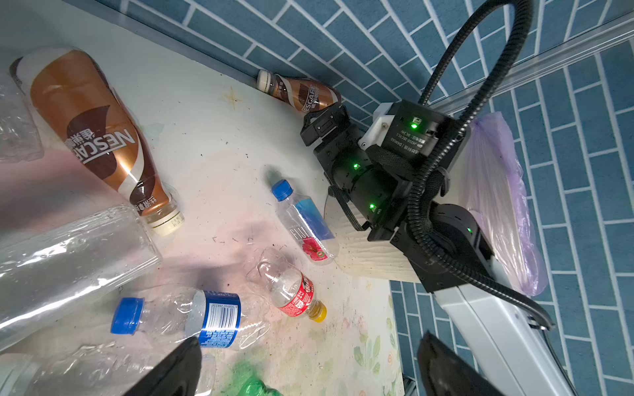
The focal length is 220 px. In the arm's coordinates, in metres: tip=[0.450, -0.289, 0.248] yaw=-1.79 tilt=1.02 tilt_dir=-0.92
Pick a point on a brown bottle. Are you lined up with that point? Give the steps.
Brown bottle: pixel (309, 95)
Going straight down, the gripper lands at: (163, 306)
Offset right in the image: about 0.188 m
Offset up in the image: about 0.339 m
Image right, in the arm's axes = (cos(yaw), sin(yaw)) = (cos(-1.79), sin(-1.79)) = (-0.217, -0.976)
Image up, in the arm's axes = (-sin(yaw), cos(yaw)) = (0.976, -0.217)
Move = offset right * image right + offset up * image up = 0.188 * (-0.217, -0.976) + 0.339 * (0.976, -0.217) = (0.290, -0.257) m
New position = tip + move = (0.450, -0.289) + (0.290, -0.257) = (0.740, -0.546) m
Length of the move = sqrt(0.290^2 + (-0.257)^2) = 0.387 m
Lined up (within 0.02 m)? 0.387 >= 0.02, so no
